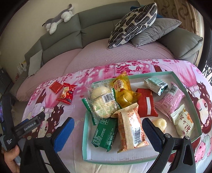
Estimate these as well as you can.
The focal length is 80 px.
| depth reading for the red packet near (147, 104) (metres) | 0.175 |
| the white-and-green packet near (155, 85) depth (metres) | 0.178 |
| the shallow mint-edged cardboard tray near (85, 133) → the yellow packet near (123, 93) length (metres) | 0.131 |
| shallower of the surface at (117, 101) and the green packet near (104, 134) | green packet near (104, 134) |
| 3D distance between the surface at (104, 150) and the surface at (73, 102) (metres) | 0.197 |
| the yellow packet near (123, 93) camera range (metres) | 0.186 |
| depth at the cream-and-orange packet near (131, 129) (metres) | 0.138 |
